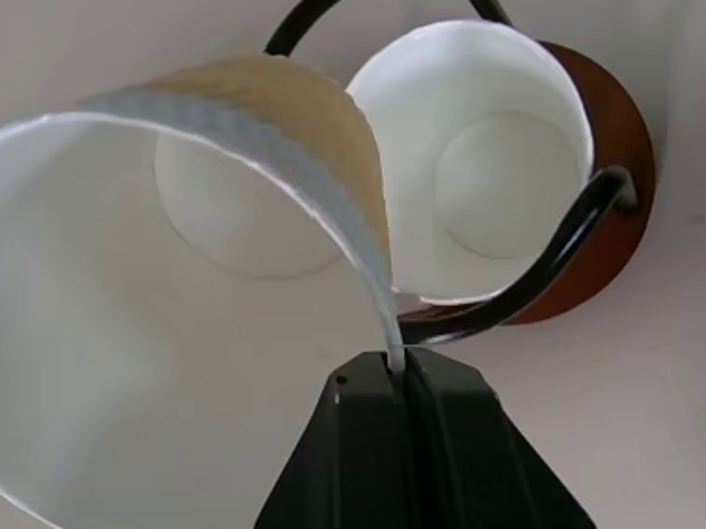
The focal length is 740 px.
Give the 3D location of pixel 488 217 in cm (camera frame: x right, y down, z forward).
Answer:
(5.0, -1.7, 27.9)

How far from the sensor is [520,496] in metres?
0.066

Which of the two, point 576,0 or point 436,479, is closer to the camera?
point 436,479

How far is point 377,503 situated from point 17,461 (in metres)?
0.072

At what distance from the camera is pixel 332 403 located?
78 millimetres

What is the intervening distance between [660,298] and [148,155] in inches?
7.56

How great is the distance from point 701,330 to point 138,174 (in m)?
0.203

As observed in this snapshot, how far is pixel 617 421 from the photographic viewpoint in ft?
0.899

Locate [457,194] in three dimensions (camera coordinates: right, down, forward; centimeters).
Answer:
(3.9, -2.6, 28.3)

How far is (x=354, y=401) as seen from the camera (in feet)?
0.254

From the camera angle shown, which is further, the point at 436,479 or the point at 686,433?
the point at 686,433

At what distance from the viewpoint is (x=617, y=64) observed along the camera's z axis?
269 mm

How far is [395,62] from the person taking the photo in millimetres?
214

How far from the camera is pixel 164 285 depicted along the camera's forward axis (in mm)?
161

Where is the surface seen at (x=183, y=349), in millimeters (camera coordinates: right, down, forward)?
(-36, 18, 154)

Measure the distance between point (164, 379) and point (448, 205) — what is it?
0.537 ft

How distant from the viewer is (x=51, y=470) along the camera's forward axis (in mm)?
114

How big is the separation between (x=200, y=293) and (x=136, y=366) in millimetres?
28

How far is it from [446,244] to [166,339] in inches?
5.88

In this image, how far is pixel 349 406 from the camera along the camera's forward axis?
0.076 metres
